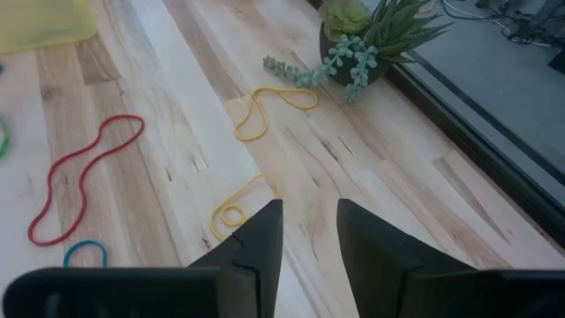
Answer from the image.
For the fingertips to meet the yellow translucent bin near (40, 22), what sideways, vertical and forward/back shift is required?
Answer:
29.6 cm left; 9.0 cm up; 27.1 cm forward
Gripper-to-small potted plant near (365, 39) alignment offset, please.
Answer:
7.8 cm right; 7.0 cm up
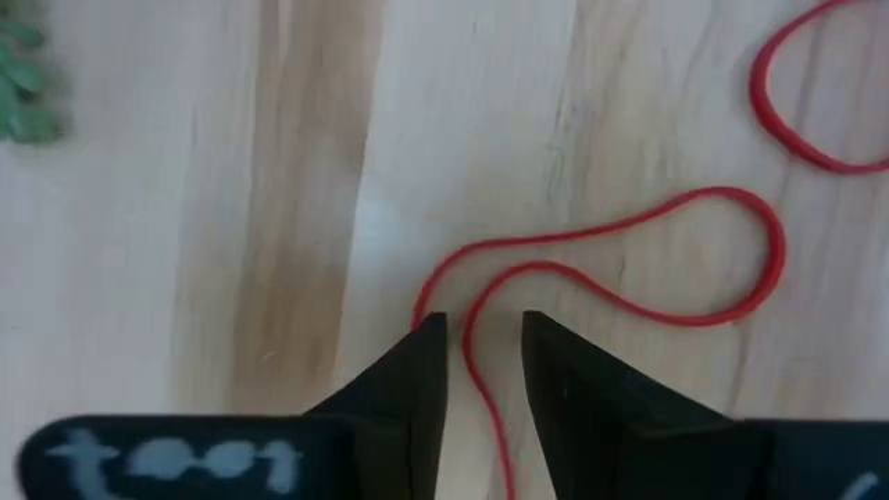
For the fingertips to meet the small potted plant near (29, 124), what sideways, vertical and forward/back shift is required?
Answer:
10.9 cm left; 4.8 cm up; 1.2 cm forward
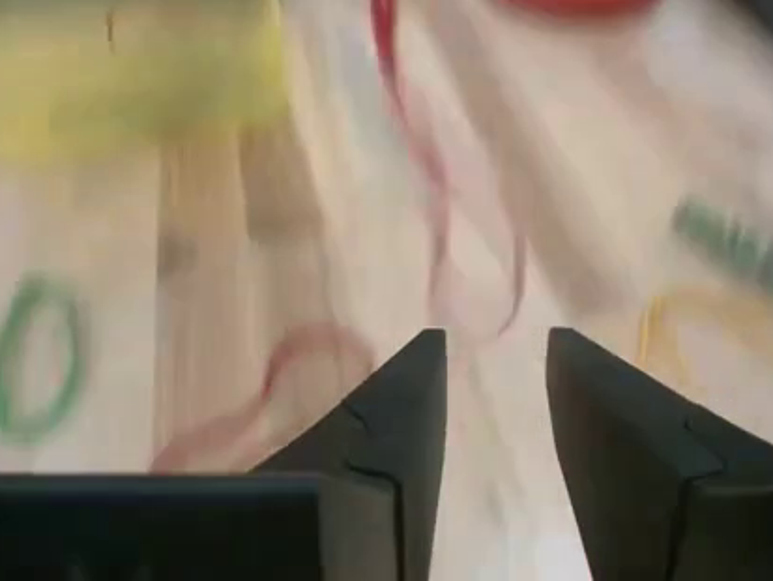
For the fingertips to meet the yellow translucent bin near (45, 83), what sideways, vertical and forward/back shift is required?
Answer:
20.6 cm left; 2.7 cm up; 21.0 cm forward
